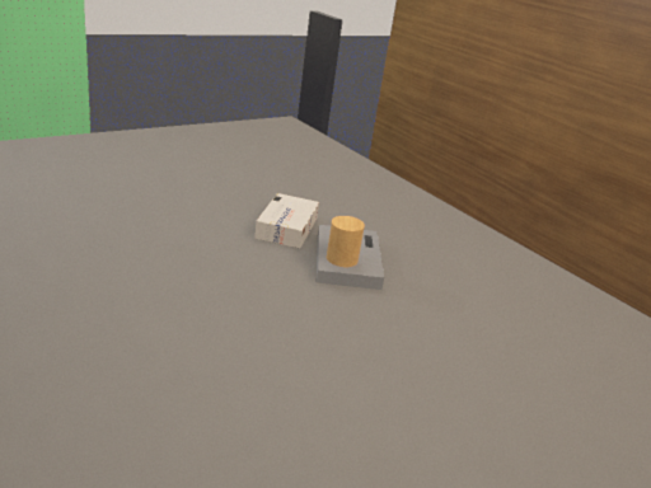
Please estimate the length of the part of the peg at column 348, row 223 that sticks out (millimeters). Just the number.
48
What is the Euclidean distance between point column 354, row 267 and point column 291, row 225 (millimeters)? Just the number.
106
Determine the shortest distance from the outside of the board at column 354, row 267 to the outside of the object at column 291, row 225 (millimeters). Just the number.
12
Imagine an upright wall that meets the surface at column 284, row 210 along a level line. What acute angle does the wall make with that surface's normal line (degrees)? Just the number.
0
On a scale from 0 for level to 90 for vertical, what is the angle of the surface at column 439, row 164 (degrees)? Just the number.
90
